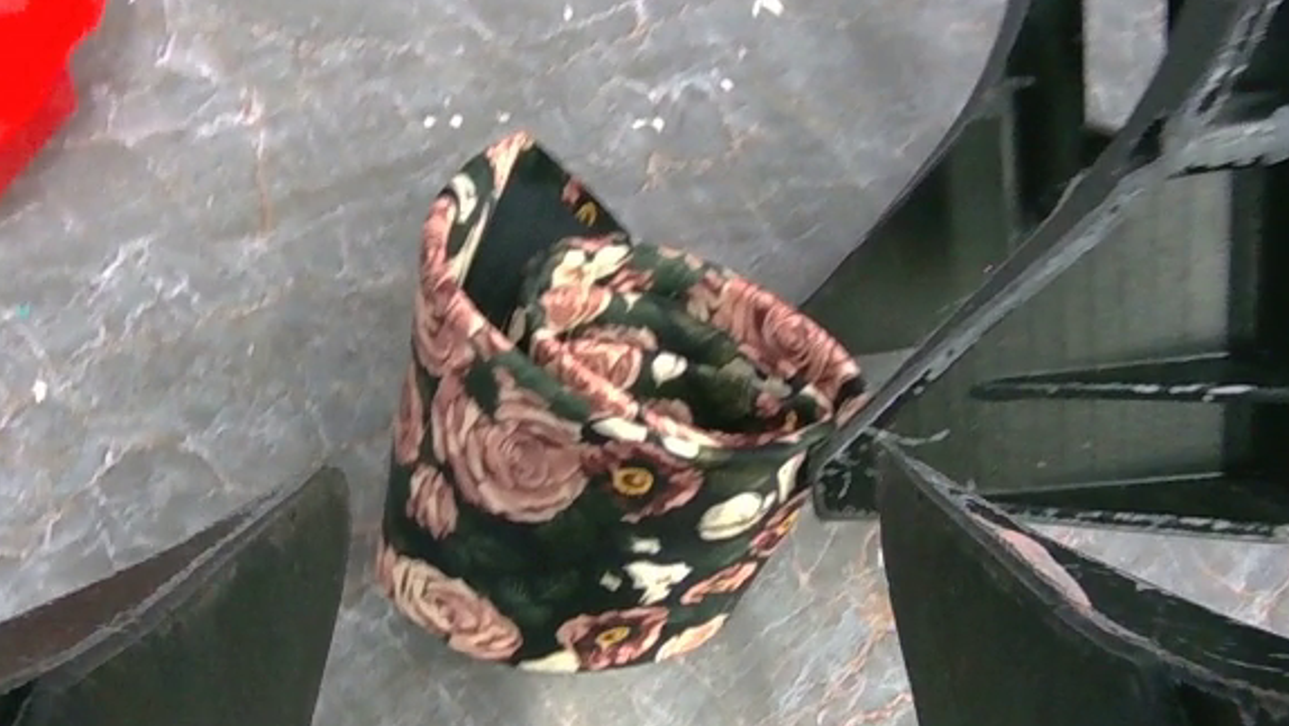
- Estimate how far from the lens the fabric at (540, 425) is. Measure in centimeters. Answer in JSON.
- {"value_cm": 16.3}
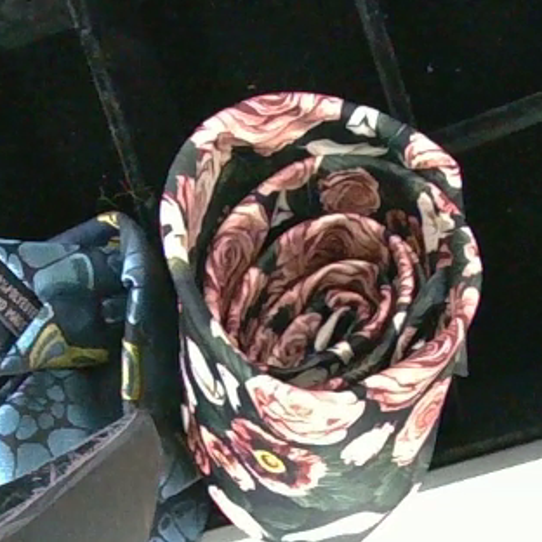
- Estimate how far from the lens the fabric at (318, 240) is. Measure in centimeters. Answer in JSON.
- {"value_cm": 21.1}
